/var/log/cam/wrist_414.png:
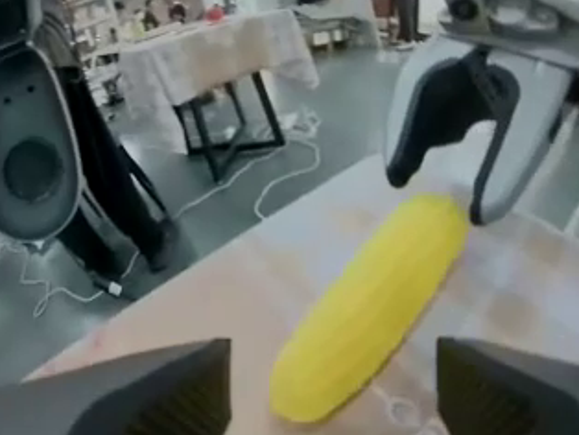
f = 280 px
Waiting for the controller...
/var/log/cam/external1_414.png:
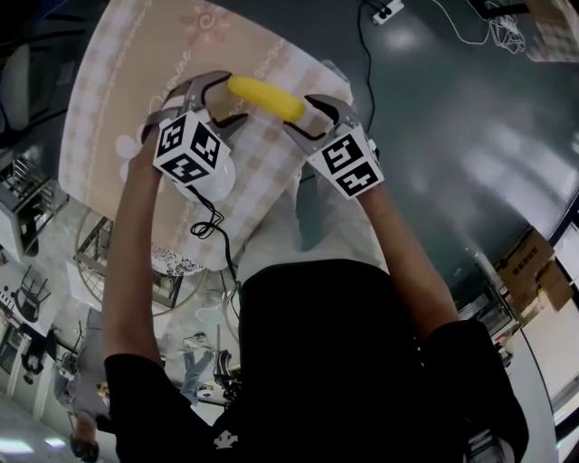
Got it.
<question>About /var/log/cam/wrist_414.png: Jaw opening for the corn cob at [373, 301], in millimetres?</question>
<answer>around 50 mm</answer>
